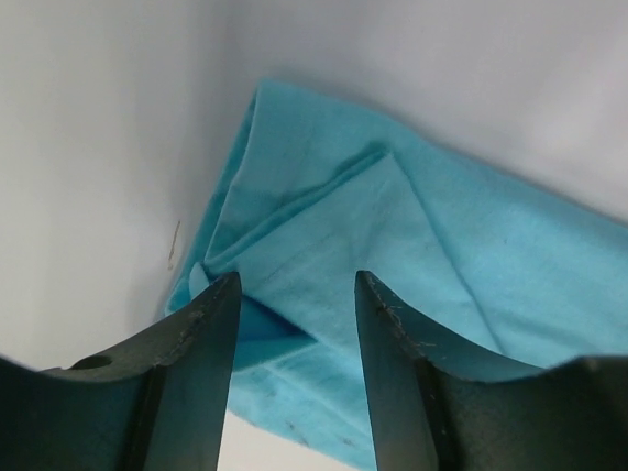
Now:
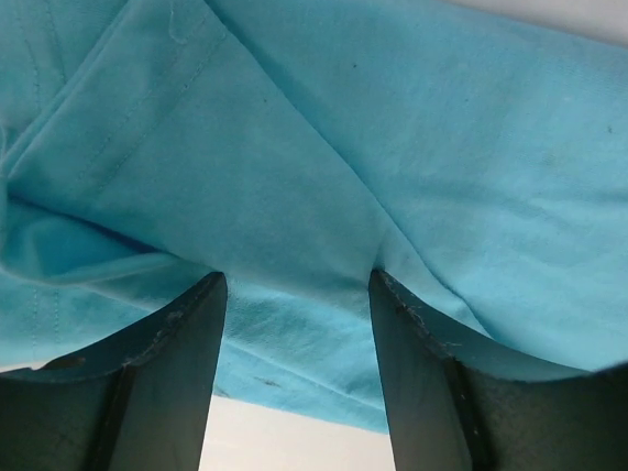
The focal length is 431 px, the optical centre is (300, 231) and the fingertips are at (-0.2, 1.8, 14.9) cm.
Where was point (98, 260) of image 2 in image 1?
[262, 335]
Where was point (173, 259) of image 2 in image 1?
[314, 341]
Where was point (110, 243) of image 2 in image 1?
[274, 326]
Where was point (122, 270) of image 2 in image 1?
[278, 348]
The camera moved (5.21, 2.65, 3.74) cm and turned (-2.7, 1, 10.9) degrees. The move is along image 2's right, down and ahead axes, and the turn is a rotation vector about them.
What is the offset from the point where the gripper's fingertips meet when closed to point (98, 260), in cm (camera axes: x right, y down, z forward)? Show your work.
Same point in image 1: (262, 335)
Lens distortion: small
Corrected for the turn = (262, 335) rotated by (2.7, -1, -10.9) degrees = (273, 320)
Parallax in x = 273 - 98 = 175 px
Pixels from centre = 273 - 300 = -27 px
Depth = (focal length * move right - pixels from centre * move ahead) / parallax = (431 * 5.21 - (-27) * 3.74) / 175 = (2245.51 - (-100.98)) / 175 = 2346.49 / 175 = 13.4 cm
Right of the camera = (x - centre x) * depth / focal length = (98 - 300) * 13.4 / 431 = -6.3 cm
Down from the camera = (y - centre y) * depth / focal length = (260 - 231) * 13.4 / 431 = 0.9 cm
From the fingertips = (right, down, depth) - fingertips = (-6.3, 0.9, 13.4) - (-0.2, 1.8, 14.9) = (-6.1, -0.9, -1.5) cm
If I closed now, would that point be between the fingertips? no
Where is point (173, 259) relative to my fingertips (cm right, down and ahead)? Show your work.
Same point in image 1: (314, 341)
Lens distortion: small
Corrected for the turn = (314, 341) rotated by (2.7, -1, -10.9) degrees = (325, 316)
Parallax in x = 325 - 173 = 152 px
Pixels from centre = 325 - 300 = 25 px
Depth = (focal length * move right - pixels from centre * move ahead) / parallax = (431 * 5.21 - 25 * 3.74) / 152 = (2245.51 - 93.5) / 152 = 2152.01 / 152 = 14.2 cm
Right of the camera = (x - centre x) * depth / focal length = (173 - 300) * 14.2 / 431 = -4.2 cm
Down from the camera = (y - centre y) * depth / focal length = (259 - 231) * 14.2 / 431 = 0.9 cm
From the fingertips = (right, down, depth) - fingertips = (-4.2, 0.9, 14.2) - (-0.2, 1.8, 14.9) = (-4.0, -0.9, -0.7) cm
If I closed now, would that point be between the fingertips? maybe
